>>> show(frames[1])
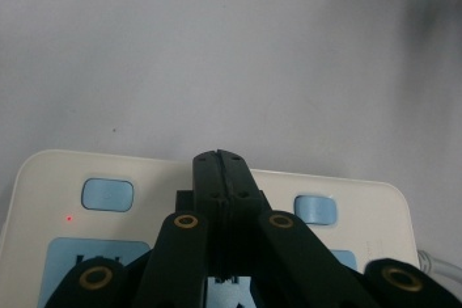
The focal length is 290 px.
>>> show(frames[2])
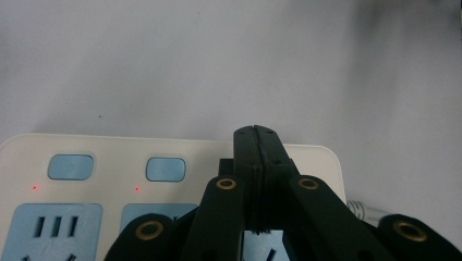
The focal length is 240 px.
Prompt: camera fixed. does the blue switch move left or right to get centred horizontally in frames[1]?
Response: Left

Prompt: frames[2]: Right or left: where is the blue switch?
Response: Left

